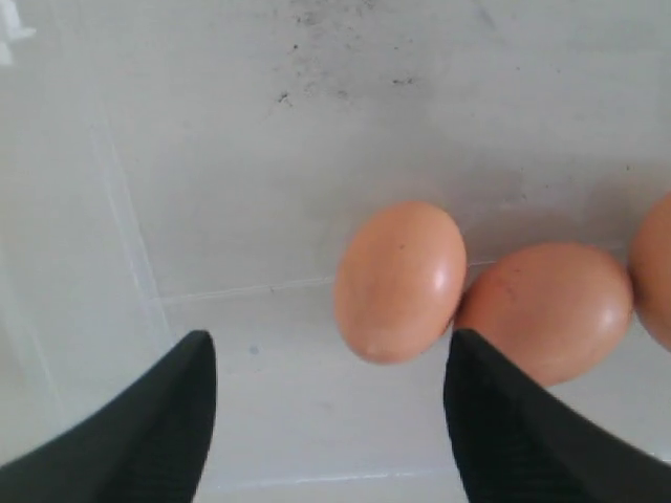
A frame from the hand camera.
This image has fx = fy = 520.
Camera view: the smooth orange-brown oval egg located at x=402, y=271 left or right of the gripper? right
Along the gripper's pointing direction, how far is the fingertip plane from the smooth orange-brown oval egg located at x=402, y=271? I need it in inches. ~1.7 inches
